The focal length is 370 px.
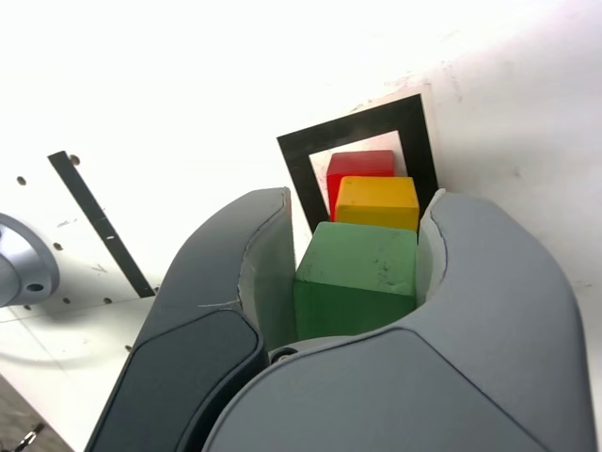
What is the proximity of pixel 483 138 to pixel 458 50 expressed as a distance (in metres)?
0.056

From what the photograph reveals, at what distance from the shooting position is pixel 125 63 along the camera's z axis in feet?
0.818

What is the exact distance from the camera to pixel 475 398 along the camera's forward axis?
5.2 centimetres

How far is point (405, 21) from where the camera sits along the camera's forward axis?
0.682 ft

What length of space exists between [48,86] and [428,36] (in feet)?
0.871

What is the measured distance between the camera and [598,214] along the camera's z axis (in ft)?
0.786

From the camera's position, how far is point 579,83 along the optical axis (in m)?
0.207

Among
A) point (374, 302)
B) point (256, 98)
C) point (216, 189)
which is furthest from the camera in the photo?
point (216, 189)

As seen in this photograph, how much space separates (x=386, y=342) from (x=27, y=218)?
1.253 ft

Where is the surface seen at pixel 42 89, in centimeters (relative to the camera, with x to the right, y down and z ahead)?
(-19.0, -10.1, 27.0)

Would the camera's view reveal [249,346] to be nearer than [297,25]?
Yes

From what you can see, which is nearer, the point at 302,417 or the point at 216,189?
the point at 302,417

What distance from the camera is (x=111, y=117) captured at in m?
0.271

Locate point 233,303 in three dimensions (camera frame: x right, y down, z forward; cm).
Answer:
(-1.3, 1.6, 7.6)

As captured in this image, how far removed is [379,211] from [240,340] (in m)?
0.122

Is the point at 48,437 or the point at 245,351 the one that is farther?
the point at 48,437

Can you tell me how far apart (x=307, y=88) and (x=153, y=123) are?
4.58 inches

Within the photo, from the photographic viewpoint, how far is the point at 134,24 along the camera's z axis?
23.6 cm

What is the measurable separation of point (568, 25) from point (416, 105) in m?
0.085

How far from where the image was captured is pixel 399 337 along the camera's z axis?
0.200 ft

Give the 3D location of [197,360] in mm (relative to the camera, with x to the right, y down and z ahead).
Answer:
(-18, 24, 66)

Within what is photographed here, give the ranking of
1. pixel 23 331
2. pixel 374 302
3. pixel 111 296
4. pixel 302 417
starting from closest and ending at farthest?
pixel 302 417
pixel 374 302
pixel 111 296
pixel 23 331

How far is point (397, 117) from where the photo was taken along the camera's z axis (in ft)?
0.767
